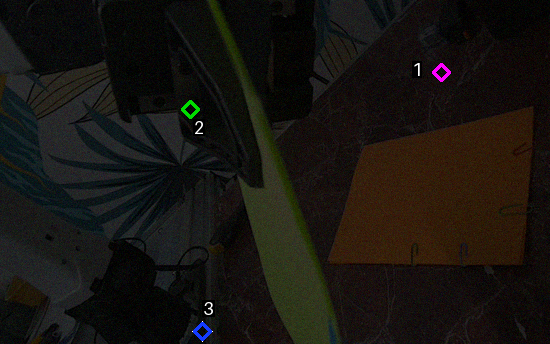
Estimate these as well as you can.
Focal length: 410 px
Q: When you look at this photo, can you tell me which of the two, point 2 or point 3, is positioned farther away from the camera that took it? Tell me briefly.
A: Point 3.
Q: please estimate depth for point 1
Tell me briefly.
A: Depth: 48.2 cm.
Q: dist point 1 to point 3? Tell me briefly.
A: Straight line: 42.5 cm.
